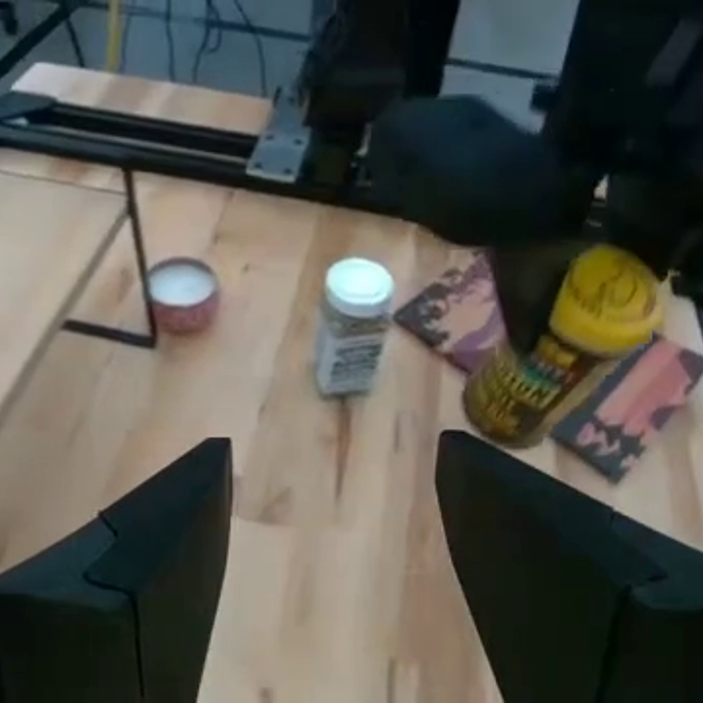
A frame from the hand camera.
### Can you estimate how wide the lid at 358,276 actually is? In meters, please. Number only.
0.045

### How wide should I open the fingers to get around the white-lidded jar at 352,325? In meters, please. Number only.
0.047

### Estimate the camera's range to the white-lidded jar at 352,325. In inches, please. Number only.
16.8

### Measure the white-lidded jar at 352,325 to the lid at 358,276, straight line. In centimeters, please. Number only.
3.3

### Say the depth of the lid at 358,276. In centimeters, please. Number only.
42.6

